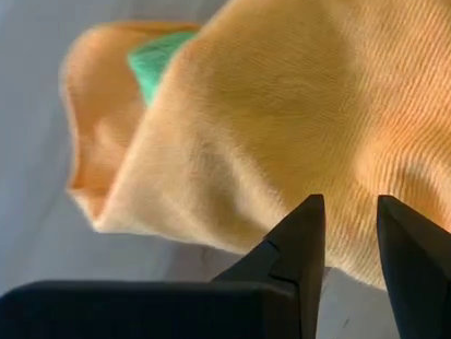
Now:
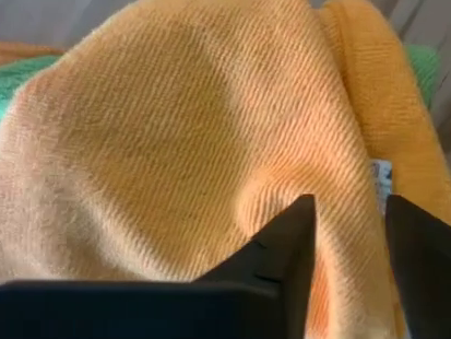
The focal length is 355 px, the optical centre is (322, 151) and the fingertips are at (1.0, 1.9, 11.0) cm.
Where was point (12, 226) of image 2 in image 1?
[167, 177]
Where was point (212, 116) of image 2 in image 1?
[335, 77]
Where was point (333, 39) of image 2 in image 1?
out of view
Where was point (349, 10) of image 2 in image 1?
out of view
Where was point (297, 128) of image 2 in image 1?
[421, 86]
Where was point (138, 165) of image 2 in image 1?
[270, 124]
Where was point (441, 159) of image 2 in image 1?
out of view
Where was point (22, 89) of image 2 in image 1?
[176, 55]
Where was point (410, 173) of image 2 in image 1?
out of view
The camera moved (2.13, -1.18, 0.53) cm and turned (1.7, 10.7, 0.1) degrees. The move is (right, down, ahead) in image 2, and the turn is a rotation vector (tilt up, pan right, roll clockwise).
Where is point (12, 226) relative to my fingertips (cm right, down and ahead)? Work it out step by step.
In image 1: (167, 177)
Lens distortion: small
Corrected for the turn = (167, 177) rotated by (-1.7, -10.7, -0.1) degrees = (79, 191)
Parallax in x = 79 - 12 = 67 px
Pixels from centre = 79 - 322 = -243 px
Depth = (focal length * move right - pixels from centre * move ahead) / parallax = (355 * 2.13 - (-243) * 0.53) / 67 = (756.15 - (-128.79)) / 67 = 884.94 / 67 = 13.2 cm
Right of the camera ~ -11.7 cm
Down from the camera ~ 2.8 cm
Offset = (right, down, depth) - fingertips = (-11.7, 2.8, 13.2) - (1.0, 1.9, 11.0) = (-12.7, 0.9, 2.2) cm
Would closing now pinch that exact spot? no
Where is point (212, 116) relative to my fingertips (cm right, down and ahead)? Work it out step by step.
In image 1: (335, 77)
Lens distortion: small
Corrected for the turn = (335, 77) rotated by (-1.7, -10.7, -0.1) degrees = (268, 87)
Parallax in x = 268 - 212 = 56 px
Pixels from centre = 268 - 322 = -54 px
Depth = (focal length * move right - pixels from centre * move ahead) / parallax = (355 * 2.13 - (-54) * 0.53) / 56 = (756.15 - (-28.62)) / 56 = 784.77 / 56 = 14.0 cm
Right of the camera = (x - centre x) * depth / focal length = (212 - 322) * 14.0 / 355 = -4.3 cm
Down from the camera = (y - centre y) * depth / focal length = (116 - 151) * 14.0 / 355 = -1.4 cm
Offset = (right, down, depth) - fingertips = (-4.3, -1.4, 14.0) - (1.0, 1.9, 11.0) = (-5.3, -3.3, 3.0) cm
Would closing now pinch that exact spot? no
